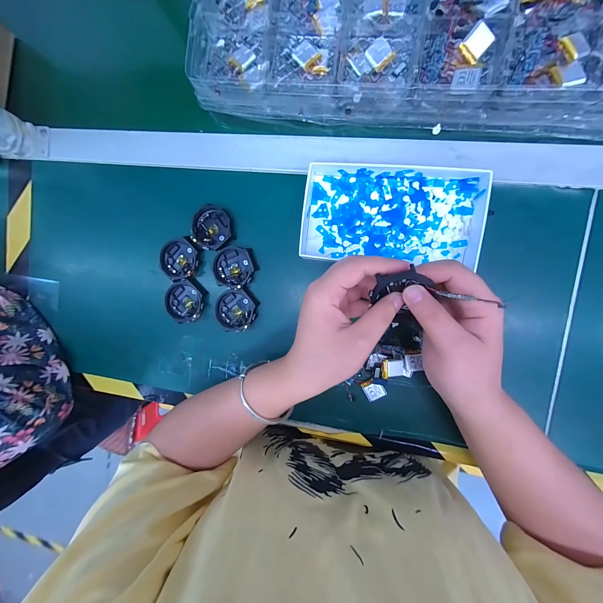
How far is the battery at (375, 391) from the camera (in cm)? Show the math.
Endpoints: (363, 393), (385, 382)
True span ≈ 2.7 cm
Span in the image = sqrt((385 - 363)^2 + (393 - 382)^2) = 25 px
Focal length ≈ 250 px
Distance from the camera = focal length * true span / span in the image = 250 * 2.7 / 25 = 27.0 cm
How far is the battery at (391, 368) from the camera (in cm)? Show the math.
Endpoints: (381, 369), (403, 369)
True span ≈ 2.4 cm
Span in the image = 403 - 381 = 22 px
Distance from the camera = focal length * true span / span in the image = 250 * 2.4 / 22 = 27.3 cm
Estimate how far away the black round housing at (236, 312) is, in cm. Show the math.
Endpoints: (236, 289), (236, 331)
True span ≈ 5.1 cm
Span in the image = 331 - 289 = 42 px
Distance from the camera = focal length * true span / span in the image = 250 * 5.1 / 42 = 30.4 cm
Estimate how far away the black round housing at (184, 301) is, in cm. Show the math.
Endpoints: (184, 280), (184, 322)
True span ≈ 5.3 cm
Span in the image = 322 - 280 = 42 px
Distance from the camera = focal length * true span / span in the image = 250 * 5.3 / 42 = 31.5 cm
